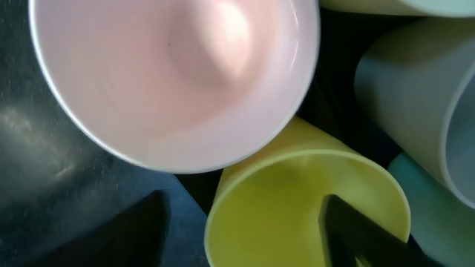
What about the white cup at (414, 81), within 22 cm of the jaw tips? Yep.
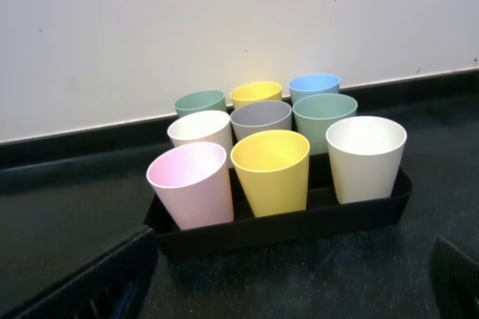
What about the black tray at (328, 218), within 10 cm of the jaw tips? Nope.
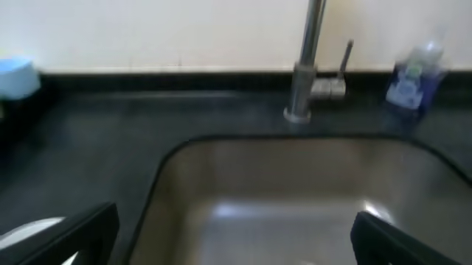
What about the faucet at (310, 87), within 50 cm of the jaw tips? Yep.
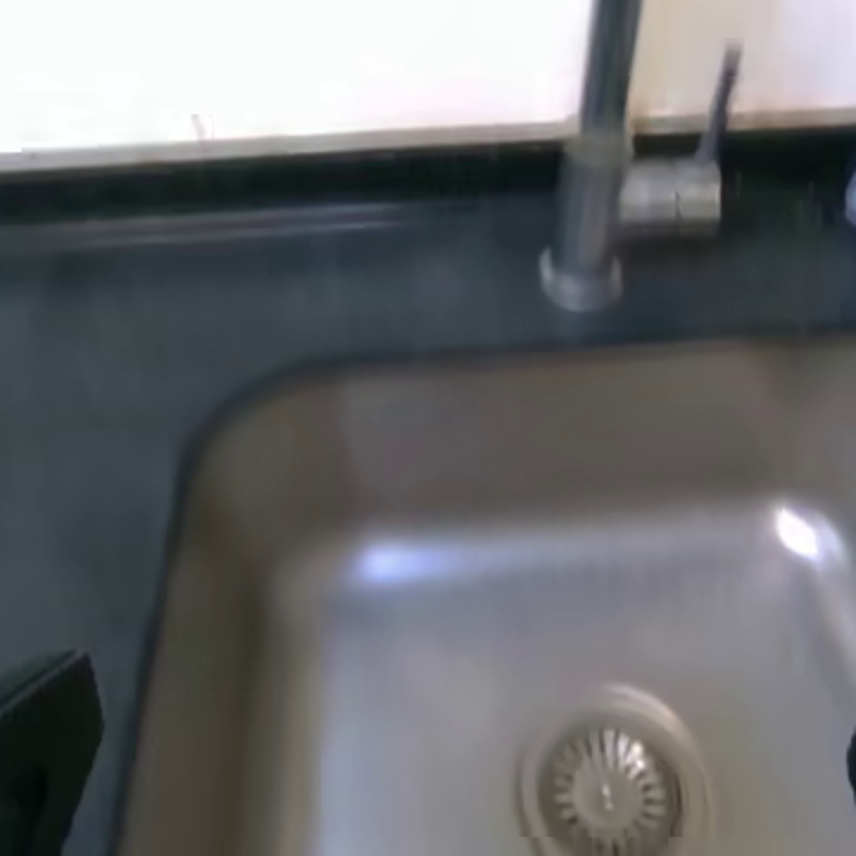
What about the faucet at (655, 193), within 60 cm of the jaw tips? Yep.
